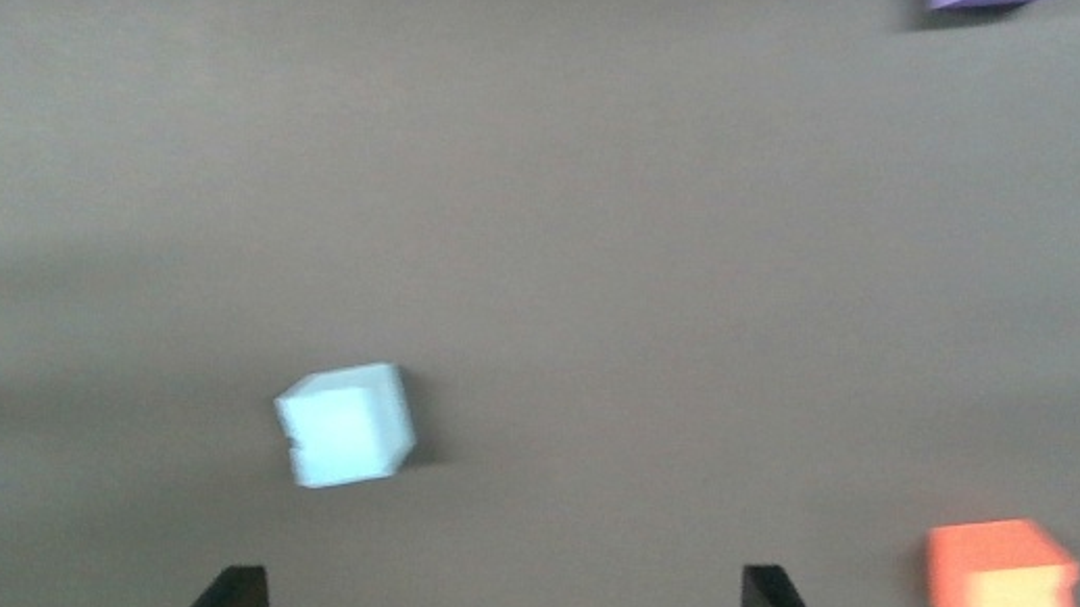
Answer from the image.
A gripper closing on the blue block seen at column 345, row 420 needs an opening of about 8.3 cm.
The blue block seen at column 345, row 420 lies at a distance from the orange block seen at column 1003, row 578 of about 43.8 cm.
